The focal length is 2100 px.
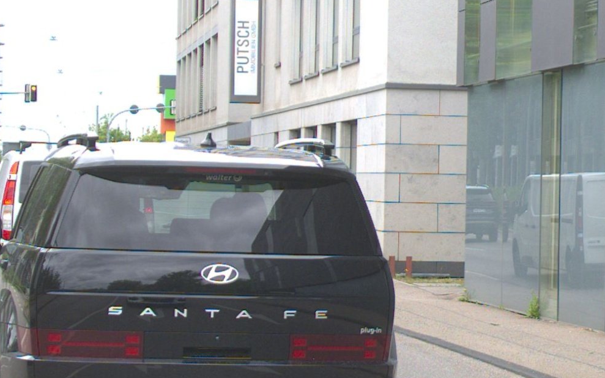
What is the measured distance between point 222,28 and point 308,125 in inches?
961

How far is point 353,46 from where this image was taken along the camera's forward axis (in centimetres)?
4401

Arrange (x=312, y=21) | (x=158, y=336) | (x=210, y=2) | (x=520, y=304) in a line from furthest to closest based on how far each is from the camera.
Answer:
(x=210, y=2) → (x=312, y=21) → (x=520, y=304) → (x=158, y=336)

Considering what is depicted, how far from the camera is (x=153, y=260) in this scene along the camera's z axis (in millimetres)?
8857

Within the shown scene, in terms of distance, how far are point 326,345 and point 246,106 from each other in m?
55.7

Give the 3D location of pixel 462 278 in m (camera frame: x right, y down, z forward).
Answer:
(2.74, 1.53, 35.90)

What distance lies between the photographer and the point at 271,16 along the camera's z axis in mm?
54814

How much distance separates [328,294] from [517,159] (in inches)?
753

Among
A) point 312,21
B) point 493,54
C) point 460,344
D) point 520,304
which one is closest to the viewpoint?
point 460,344

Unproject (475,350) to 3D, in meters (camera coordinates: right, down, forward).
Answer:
(1.72, 1.59, 20.85)

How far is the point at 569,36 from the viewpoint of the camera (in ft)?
80.5

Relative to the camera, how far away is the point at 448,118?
36165 mm

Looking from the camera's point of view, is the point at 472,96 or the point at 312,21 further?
the point at 312,21

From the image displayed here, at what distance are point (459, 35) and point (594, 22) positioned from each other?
12628 mm

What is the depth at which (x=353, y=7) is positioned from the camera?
43984 millimetres

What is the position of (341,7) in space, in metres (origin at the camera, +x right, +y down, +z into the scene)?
(0.80, -3.78, 44.01)

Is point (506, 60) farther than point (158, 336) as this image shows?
Yes

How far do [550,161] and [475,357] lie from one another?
655 centimetres

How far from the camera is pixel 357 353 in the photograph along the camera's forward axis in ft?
29.2

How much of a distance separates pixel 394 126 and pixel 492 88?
25.1 feet

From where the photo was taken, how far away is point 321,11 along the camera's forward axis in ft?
162

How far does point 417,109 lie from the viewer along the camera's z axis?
36085 mm

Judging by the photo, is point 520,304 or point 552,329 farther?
point 520,304
